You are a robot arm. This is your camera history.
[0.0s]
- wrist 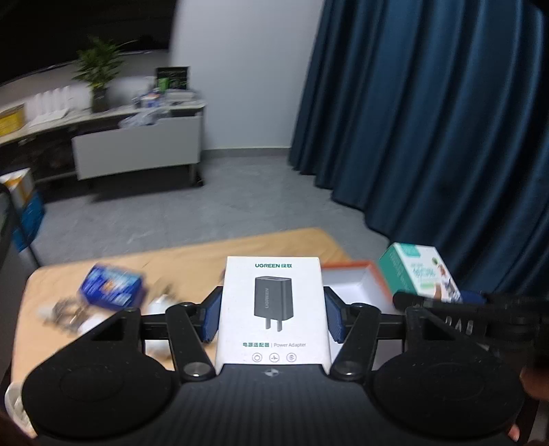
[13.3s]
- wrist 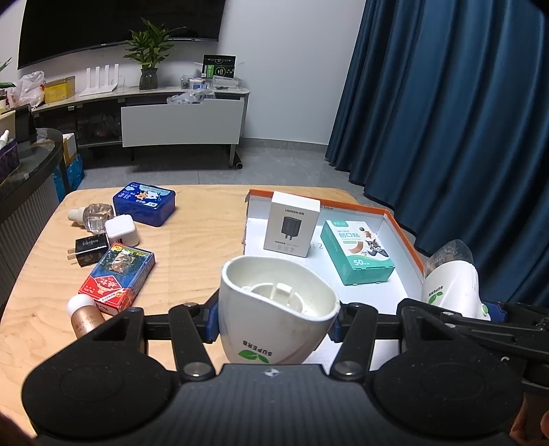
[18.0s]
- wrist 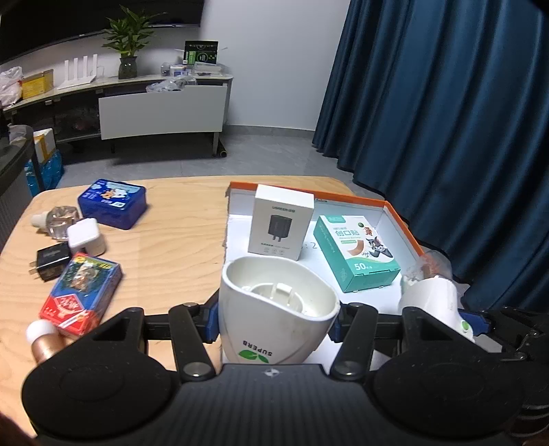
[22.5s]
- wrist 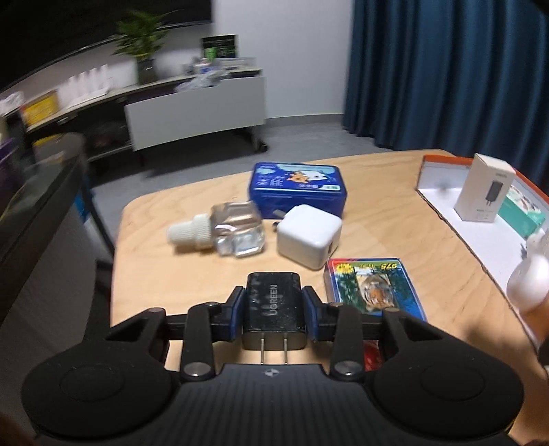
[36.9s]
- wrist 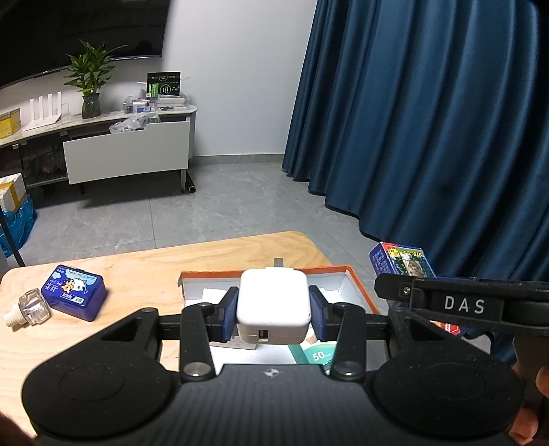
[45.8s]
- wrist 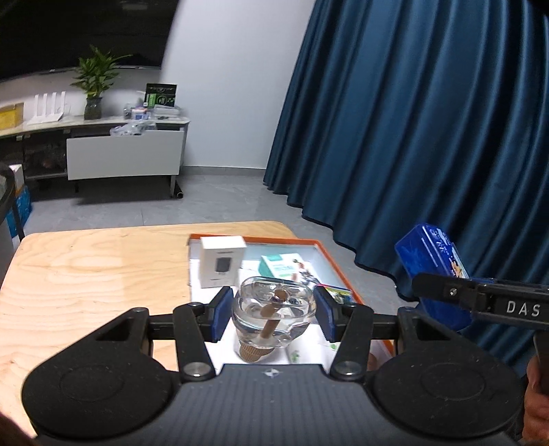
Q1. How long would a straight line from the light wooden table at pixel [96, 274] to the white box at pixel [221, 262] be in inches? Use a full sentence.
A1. Taking depth into account, the light wooden table at pixel [96, 274] and the white box at pixel [221, 262] are 7.8 inches apart.

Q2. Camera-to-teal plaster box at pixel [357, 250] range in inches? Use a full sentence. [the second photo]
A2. By my estimate, the teal plaster box at pixel [357, 250] is 12.6 inches from the camera.

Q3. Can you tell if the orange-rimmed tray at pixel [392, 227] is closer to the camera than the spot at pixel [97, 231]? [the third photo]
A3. no

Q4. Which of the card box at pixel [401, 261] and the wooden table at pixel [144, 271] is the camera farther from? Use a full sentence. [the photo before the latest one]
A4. Ranking the card box at pixel [401, 261] and the wooden table at pixel [144, 271] by depth, the farther comes out as the wooden table.

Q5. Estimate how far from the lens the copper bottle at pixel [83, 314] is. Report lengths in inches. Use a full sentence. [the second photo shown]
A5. The z-distance from the camera to the copper bottle at pixel [83, 314] is 7.1 inches.

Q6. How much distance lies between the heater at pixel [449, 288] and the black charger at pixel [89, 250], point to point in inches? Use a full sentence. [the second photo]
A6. The distance separating the heater at pixel [449, 288] and the black charger at pixel [89, 250] is roughly 14.4 inches.

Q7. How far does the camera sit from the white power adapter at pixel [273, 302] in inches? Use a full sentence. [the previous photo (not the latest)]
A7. Relative to the camera, the white power adapter at pixel [273, 302] sits at a depth of 5.1 inches.

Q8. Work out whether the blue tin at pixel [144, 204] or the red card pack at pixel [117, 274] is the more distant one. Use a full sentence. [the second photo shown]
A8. Checking the blue tin at pixel [144, 204] against the red card pack at pixel [117, 274], the farther from the camera turns out to be the blue tin.

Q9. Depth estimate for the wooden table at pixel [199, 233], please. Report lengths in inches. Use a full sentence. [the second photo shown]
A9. The wooden table at pixel [199, 233] appears at a camera distance of 13.8 inches.

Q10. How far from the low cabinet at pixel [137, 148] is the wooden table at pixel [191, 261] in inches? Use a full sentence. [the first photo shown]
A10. Measured point to point, the wooden table at pixel [191, 261] and the low cabinet at pixel [137, 148] are 37.3 inches apart.

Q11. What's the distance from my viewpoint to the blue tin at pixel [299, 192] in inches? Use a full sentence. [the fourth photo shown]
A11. The blue tin at pixel [299, 192] appears at a camera distance of 8.8 inches.

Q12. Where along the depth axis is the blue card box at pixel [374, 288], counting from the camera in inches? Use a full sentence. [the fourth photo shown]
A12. In camera coordinates, the blue card box at pixel [374, 288] has a depth of 6.1 inches.

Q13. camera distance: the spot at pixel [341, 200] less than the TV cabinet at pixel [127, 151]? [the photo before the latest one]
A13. no

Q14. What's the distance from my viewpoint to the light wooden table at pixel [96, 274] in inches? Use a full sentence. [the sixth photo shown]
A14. Measured from the camera, the light wooden table at pixel [96, 274] is 12.2 inches away.

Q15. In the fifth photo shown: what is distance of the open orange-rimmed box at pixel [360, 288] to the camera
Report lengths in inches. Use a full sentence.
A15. The z-distance from the camera to the open orange-rimmed box at pixel [360, 288] is 12.8 inches.

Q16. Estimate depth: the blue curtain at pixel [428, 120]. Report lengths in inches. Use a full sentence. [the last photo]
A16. By my estimate, the blue curtain at pixel [428, 120] is 33.8 inches from the camera.

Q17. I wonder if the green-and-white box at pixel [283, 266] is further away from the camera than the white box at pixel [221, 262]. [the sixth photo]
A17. yes

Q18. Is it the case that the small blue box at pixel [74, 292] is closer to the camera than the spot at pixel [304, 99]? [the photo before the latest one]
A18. yes

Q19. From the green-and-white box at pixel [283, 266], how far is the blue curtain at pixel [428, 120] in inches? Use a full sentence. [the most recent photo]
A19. As the crow flies, the green-and-white box at pixel [283, 266] to the blue curtain at pixel [428, 120] is 37.8 inches.

